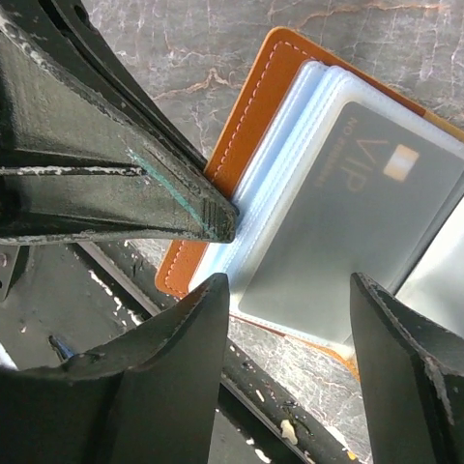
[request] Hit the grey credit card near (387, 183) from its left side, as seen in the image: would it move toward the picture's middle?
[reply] No.
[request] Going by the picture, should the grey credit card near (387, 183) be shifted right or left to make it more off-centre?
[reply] Right.
